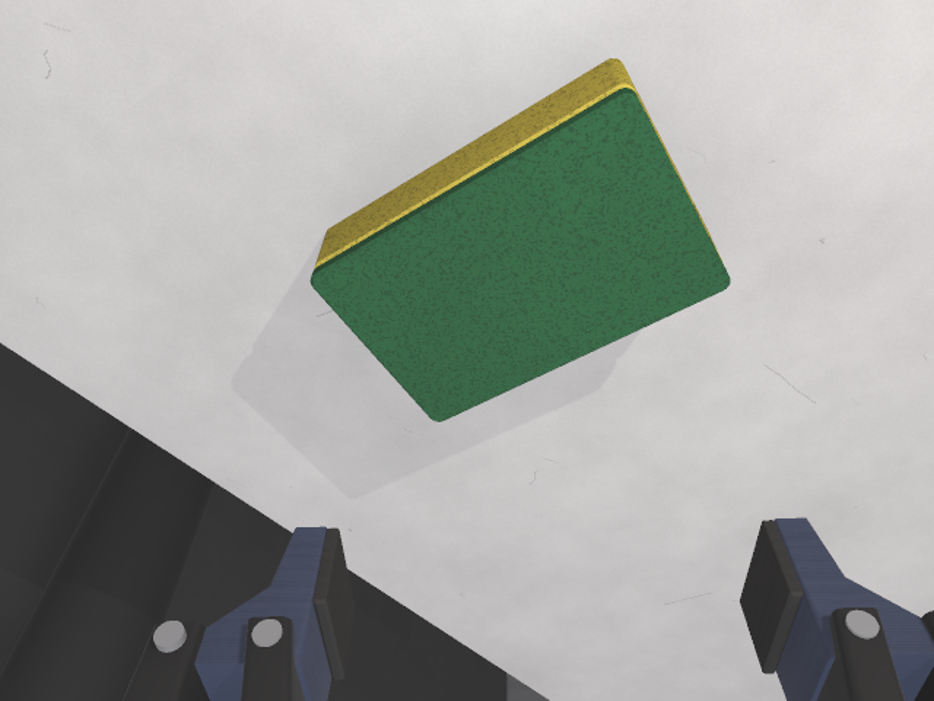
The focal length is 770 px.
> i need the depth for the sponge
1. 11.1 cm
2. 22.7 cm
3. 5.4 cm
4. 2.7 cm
2
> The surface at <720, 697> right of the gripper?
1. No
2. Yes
2
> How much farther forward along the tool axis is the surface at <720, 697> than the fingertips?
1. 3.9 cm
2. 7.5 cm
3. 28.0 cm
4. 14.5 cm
4
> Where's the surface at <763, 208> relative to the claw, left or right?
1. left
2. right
2
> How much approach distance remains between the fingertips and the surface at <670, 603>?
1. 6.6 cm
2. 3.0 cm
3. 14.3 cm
3
